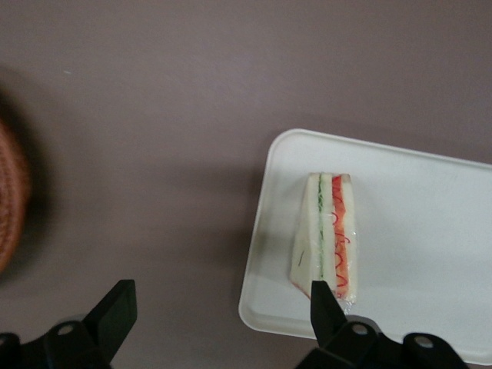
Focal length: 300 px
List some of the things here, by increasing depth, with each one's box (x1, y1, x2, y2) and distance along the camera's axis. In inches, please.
1. wrapped sandwich: [290, 173, 357, 305], 11.8 in
2. brown wicker basket: [0, 120, 30, 272], 11.9 in
3. white tray: [239, 129, 492, 364], 14.6 in

